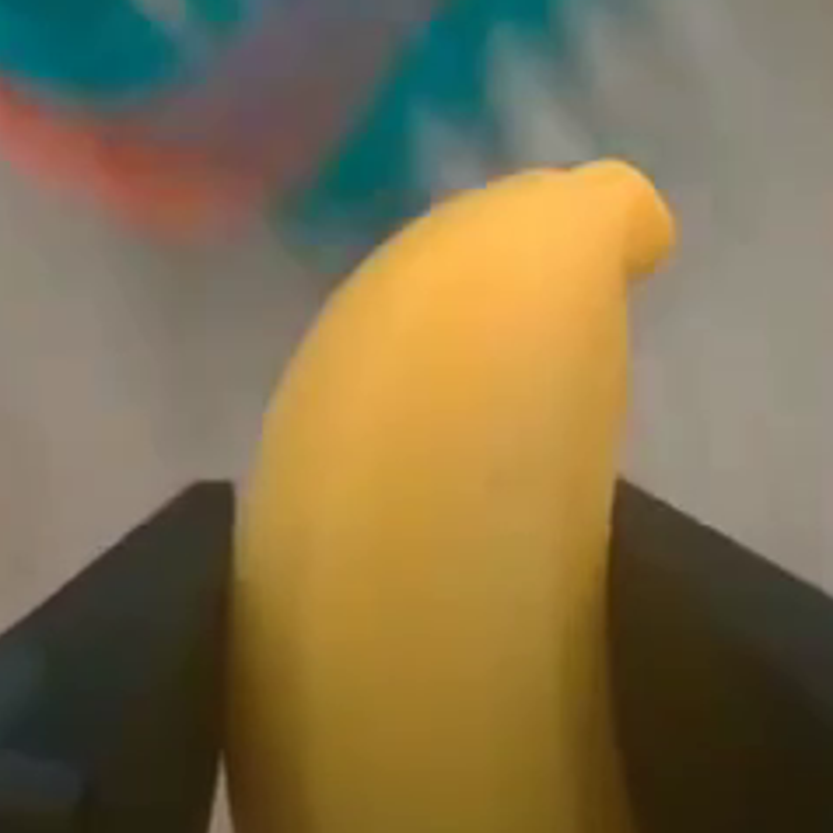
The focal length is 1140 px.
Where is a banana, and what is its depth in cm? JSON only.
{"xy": [425, 775], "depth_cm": 8.4}
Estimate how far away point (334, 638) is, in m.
0.09
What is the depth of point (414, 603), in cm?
8.6
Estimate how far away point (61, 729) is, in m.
0.06
